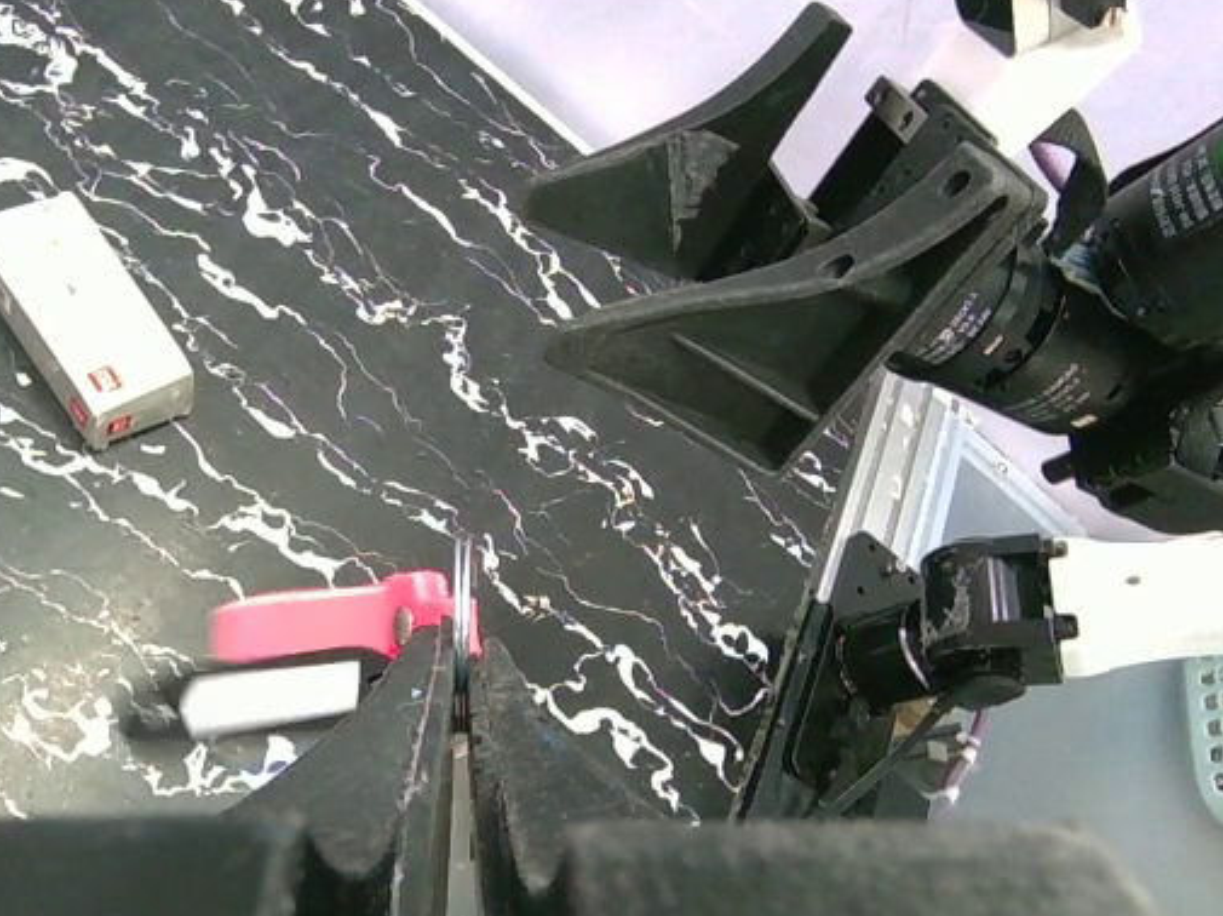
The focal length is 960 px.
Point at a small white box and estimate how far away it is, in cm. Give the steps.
Pixel: (44, 262)
Edges: (10, 208), (152, 425)
Size in the image = √((152 - 10)² + (425 - 208)²) = 259 px
Actual size ≈ 11.9 cm
Depth = focal length × actual size / size in the image = 960 × 11.9 / 259 = 44.1 cm
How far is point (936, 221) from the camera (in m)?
0.23
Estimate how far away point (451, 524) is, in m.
0.53
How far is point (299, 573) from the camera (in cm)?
48.1
